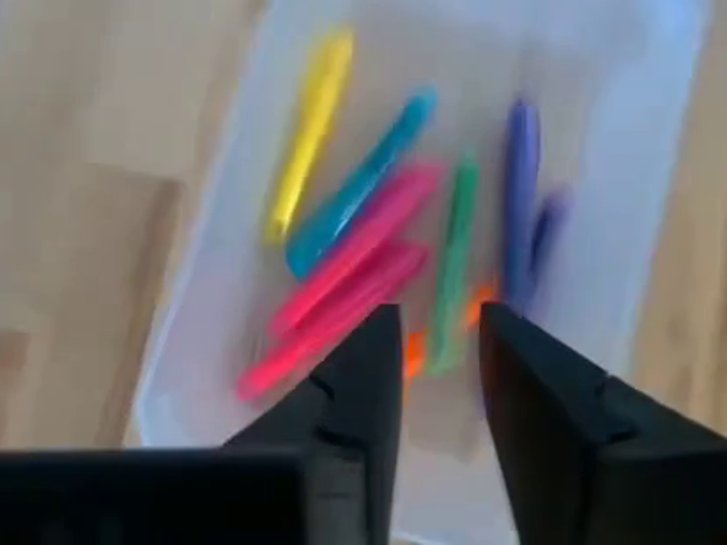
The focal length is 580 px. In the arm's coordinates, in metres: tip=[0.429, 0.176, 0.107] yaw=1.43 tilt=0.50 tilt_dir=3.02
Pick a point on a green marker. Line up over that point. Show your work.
Green marker: at (444, 340)
Spot straight below the gripper: (420, 318)
Error right in the picture ≈ 0.008 m
Error up in the picture ≈ -0.008 m
Picture right, in the arm's axes = (cos(yaw), sin(yaw)) = (cos(1.43), sin(1.43)) = (0.140, 0.990)
Picture up, in the arm's axes = (-sin(yaw), cos(yaw)) = (-0.990, 0.140)
Move = error right · picture right + error up · picture up = 0.008 · (0.140, 0.990) + (-0.008) · (-0.990, 0.140) = (0.009, 0.007) m
Target = tip + move = (0.429, 0.176) + (0.009, 0.007) = (0.438, 0.183) m
Length of the move = √(0.009² + 0.007²) = 0.011 m
Lined up before the move (within 0.02 m)? 0.011 < 0.02, so yes
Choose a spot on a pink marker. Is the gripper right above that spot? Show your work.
Pink marker: at (393, 268)
Spot straight below the gripper: (420, 318)
Error right in the picture ≈ -0.010 m
Error up in the picture ≈ 0.018 m
Picture right, in the arm's axes = (cos(yaw), sin(yaw)) = (cos(1.43), sin(1.43)) = (0.140, 0.990)
Picture up, in the arm's axes = (-sin(yaw), cos(yaw)) = (-0.990, 0.140)
Move = error right · picture right + error up · picture up = -0.010 · (0.140, 0.990) + 0.018 · (-0.990, 0.140) = (-0.019, -0.007) m
Target = tip + move = (0.429, 0.176) + (-0.019, -0.007) = (0.410, 0.169) m
Length of the move = √((-0.019)² + (-0.007)²) = 0.02025 m
Lined up (within 0.02 m)? 0.02025 ≥ 0.02, so no
